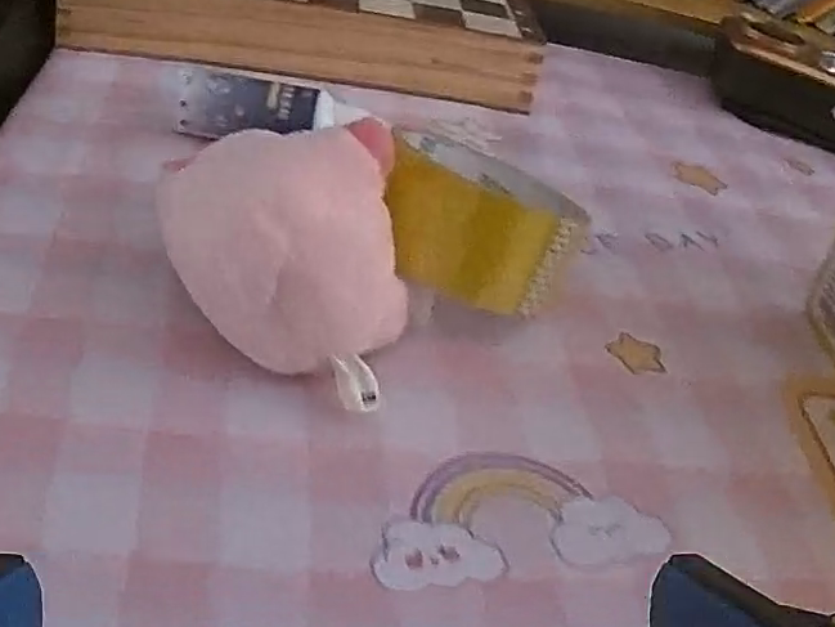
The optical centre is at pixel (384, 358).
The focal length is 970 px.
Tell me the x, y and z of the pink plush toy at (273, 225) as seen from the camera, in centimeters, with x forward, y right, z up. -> (29.5, -2.1, 3.4)
